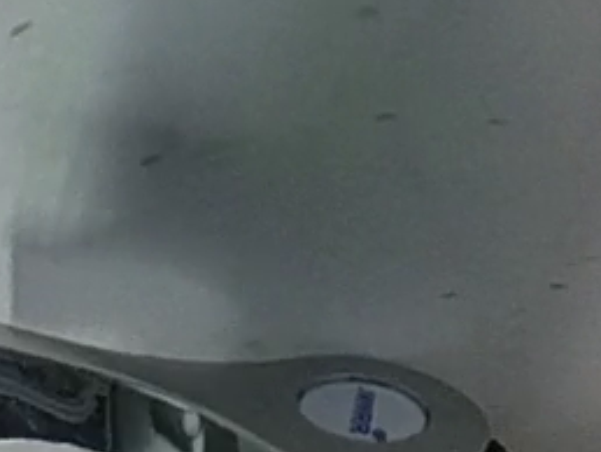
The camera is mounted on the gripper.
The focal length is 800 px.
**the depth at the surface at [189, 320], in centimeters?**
about 10.8 cm

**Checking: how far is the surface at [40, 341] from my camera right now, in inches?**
about 3.8 in

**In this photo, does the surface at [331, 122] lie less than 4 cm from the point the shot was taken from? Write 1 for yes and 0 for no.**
0

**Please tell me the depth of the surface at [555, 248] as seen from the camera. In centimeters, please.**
about 9.6 cm

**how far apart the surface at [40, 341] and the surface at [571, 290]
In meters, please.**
about 0.066 m

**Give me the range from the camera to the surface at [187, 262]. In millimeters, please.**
about 105 mm

